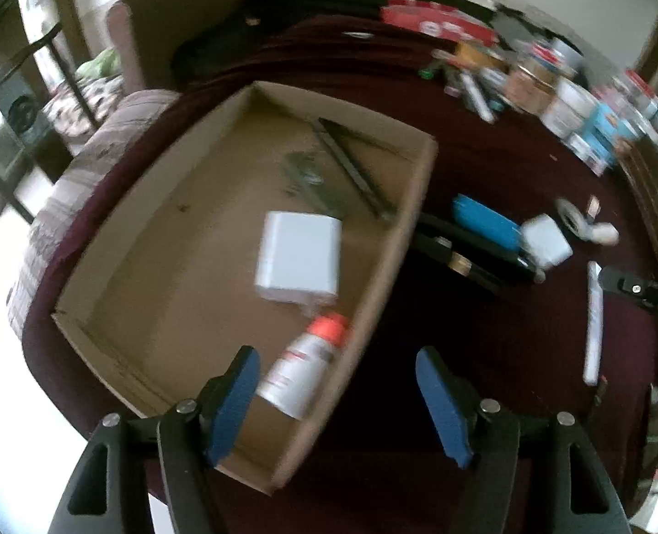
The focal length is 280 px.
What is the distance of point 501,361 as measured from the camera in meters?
0.19

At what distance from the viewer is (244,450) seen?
0.499 ft

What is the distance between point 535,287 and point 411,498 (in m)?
0.22

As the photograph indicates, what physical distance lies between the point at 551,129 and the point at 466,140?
257mm

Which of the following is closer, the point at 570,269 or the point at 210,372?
the point at 210,372

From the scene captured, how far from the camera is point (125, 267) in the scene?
0.20 m

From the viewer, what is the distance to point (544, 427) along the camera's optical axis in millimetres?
58

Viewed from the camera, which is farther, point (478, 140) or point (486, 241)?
point (478, 140)

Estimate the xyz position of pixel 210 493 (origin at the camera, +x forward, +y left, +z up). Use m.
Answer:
(0.043, 0.027, -0.050)

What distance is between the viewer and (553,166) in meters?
0.31

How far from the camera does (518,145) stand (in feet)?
1.04

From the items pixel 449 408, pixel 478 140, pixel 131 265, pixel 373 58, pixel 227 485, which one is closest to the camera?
pixel 449 408

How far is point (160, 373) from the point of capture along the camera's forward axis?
169 millimetres

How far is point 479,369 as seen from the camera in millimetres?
189

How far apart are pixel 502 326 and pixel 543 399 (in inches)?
3.37

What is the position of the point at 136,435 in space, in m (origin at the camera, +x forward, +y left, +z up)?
(0.058, 0.058, -0.049)

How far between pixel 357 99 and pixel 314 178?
17.2cm

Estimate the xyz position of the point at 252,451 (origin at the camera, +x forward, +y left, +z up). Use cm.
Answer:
(15.3, 5.2, -12.2)

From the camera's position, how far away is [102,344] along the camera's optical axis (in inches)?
6.50

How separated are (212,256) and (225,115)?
0.15 metres

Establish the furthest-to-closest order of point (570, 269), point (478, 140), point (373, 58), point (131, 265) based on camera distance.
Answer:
point (373, 58), point (478, 140), point (570, 269), point (131, 265)

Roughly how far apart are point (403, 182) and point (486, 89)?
308 mm

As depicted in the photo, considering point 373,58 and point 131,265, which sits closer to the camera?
point 131,265
